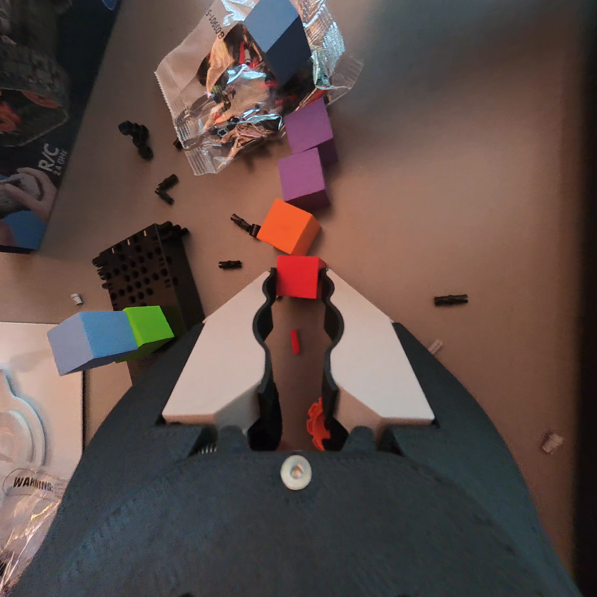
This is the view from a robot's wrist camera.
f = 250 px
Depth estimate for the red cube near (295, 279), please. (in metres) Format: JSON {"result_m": 0.145}
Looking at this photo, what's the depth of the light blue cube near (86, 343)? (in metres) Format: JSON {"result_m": 0.123}
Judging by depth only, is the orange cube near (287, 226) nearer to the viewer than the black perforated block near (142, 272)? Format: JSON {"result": true}
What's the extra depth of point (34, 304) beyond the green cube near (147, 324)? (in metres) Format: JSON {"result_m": 0.089}
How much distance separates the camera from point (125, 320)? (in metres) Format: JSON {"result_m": 0.146}
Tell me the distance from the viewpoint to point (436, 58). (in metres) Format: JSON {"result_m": 0.146}
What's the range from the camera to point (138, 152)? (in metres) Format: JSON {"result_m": 0.209}
